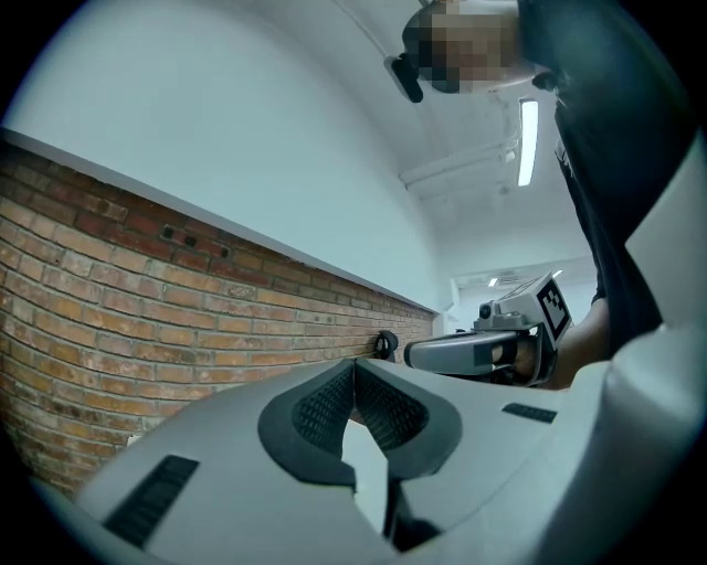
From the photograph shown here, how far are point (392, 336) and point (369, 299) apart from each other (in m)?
0.307

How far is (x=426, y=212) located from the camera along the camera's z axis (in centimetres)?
269.3

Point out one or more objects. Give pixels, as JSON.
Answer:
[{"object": "brick wall", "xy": [133, 287]}]

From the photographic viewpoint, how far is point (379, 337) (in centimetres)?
112.8

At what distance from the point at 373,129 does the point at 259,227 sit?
1.688 meters

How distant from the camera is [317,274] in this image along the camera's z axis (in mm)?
817

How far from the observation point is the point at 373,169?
115.5cm

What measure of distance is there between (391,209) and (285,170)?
999mm

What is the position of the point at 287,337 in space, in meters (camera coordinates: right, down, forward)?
(-0.265, 0.236, 0.646)

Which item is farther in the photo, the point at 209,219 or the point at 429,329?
the point at 429,329

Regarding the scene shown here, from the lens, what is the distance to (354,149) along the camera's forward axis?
95.7 centimetres

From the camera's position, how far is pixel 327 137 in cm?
75.2

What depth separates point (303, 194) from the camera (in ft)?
1.979

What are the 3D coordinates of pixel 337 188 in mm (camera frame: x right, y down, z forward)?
(-73, -466, 779)

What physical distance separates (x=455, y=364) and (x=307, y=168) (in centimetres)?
80.1

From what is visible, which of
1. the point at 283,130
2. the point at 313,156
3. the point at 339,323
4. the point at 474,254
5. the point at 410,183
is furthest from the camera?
the point at 474,254

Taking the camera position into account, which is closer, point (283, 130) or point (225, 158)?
point (225, 158)

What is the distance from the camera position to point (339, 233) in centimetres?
75.8
